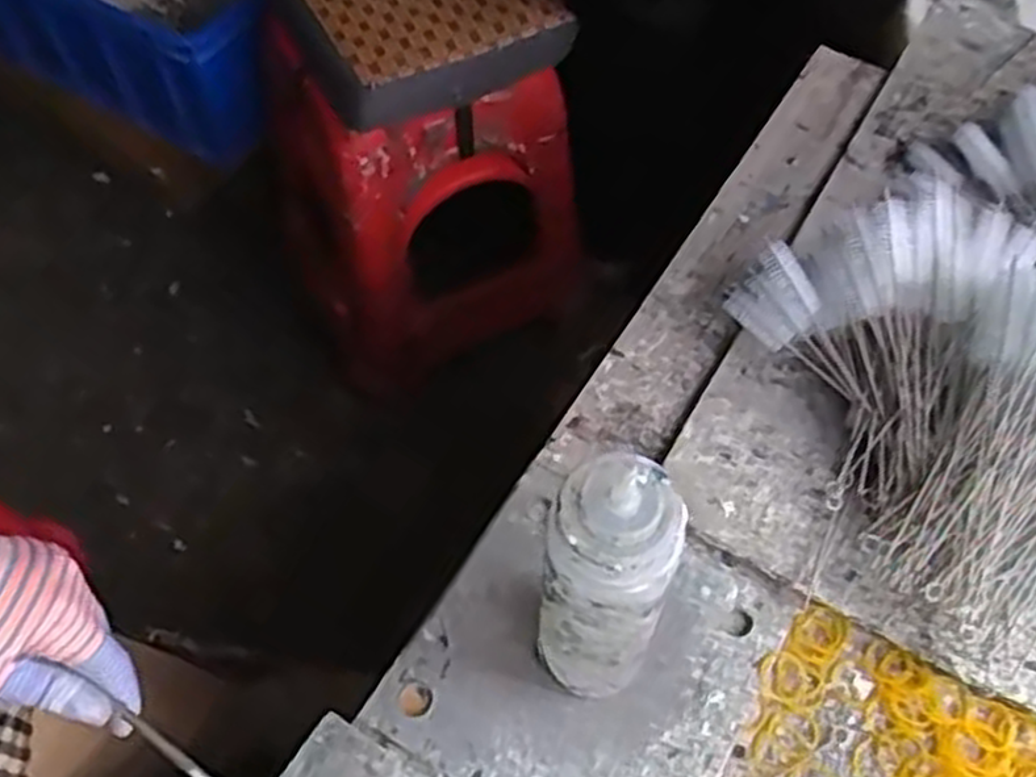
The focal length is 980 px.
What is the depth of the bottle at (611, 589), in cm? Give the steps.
Endpoints: (642, 455), (565, 689)
Actual span ≈ 12.4 cm
Span in the image = √((642 - 565)² + (689 - 455)²) = 246 px
Depth = focal length · actual span / span in the image = 980 · 12.4 / 246 = 49.4 cm
